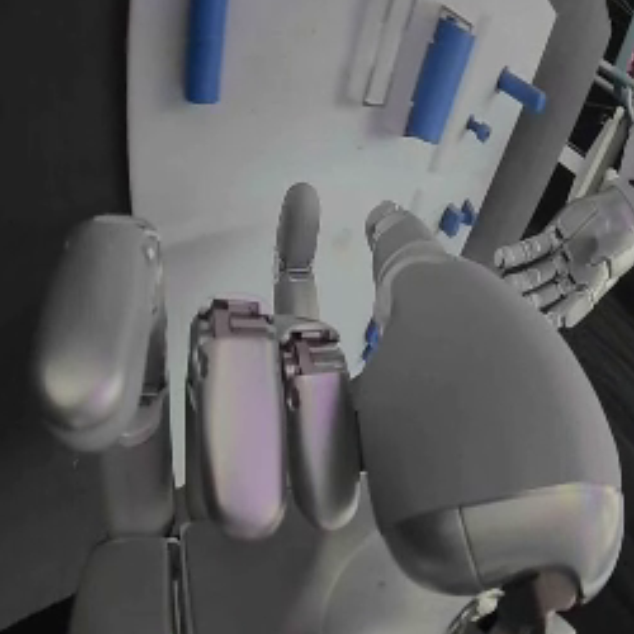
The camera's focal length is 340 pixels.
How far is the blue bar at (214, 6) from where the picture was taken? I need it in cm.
9.1 centimeters
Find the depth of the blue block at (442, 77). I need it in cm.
16.4 centimeters
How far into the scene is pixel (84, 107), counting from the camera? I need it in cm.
9.9 centimeters
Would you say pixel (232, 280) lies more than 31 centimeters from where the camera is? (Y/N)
N
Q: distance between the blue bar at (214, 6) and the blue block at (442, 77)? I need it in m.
0.131 meters
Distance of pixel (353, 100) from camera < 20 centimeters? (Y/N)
Y
